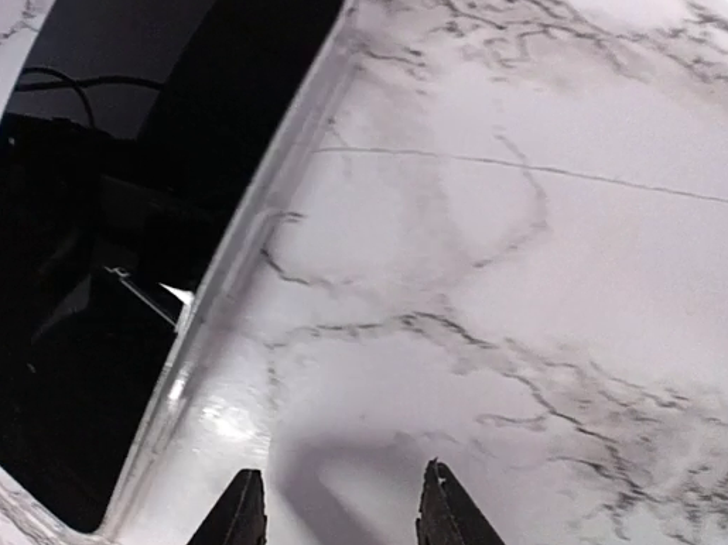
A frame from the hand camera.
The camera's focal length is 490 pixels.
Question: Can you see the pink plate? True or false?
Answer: false

